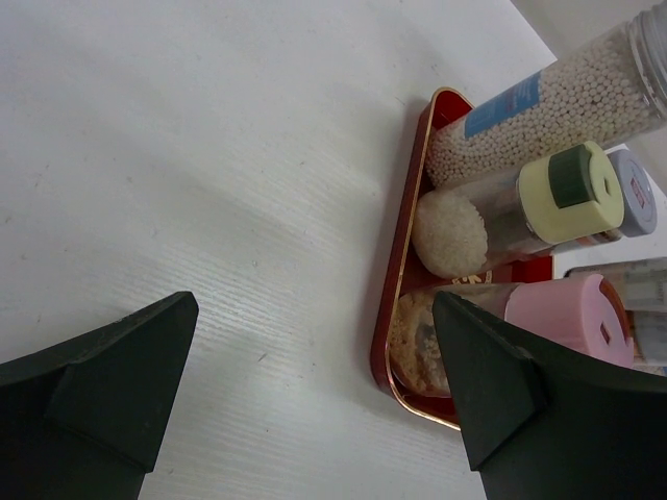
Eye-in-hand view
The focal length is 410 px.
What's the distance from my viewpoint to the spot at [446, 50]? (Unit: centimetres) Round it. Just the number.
36
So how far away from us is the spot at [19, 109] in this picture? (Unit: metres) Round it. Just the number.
0.16
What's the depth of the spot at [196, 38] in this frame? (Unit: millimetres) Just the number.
210
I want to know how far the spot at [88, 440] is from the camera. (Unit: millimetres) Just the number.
86
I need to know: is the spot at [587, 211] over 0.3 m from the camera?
no
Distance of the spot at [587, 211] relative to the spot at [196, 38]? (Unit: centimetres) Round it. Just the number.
21
